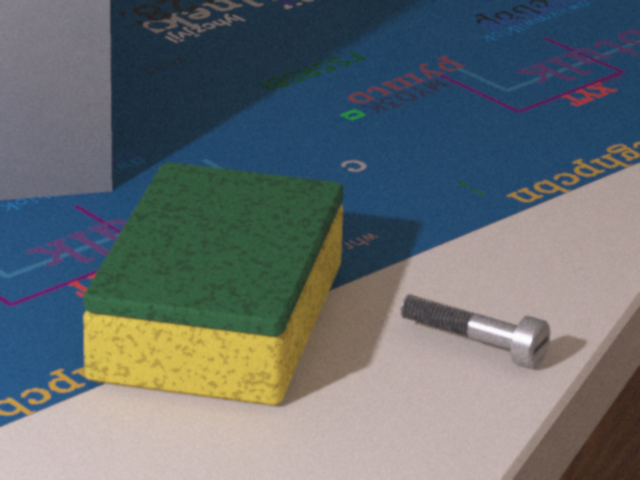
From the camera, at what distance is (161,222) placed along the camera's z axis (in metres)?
0.801

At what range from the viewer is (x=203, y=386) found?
2.508 ft

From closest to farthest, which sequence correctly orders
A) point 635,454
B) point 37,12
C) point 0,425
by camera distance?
point 0,425 → point 37,12 → point 635,454

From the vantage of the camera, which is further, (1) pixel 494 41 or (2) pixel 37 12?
(1) pixel 494 41

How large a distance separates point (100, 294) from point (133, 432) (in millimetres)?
42

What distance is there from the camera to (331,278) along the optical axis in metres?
0.825

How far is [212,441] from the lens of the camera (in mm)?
748

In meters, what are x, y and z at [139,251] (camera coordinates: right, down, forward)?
(-0.055, 0.003, 0.784)

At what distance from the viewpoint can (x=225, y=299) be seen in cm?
76.0

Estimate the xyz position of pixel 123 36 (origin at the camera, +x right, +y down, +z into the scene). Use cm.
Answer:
(-7.6, -7.8, 100.1)

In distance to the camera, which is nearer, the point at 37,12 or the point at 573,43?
the point at 37,12

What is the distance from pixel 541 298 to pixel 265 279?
104 millimetres

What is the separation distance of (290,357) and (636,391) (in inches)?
58.38

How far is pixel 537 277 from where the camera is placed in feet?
2.756

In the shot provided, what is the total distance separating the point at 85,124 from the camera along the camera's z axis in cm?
87.1

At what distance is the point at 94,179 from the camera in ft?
2.891

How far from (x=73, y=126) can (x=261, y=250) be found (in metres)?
0.113
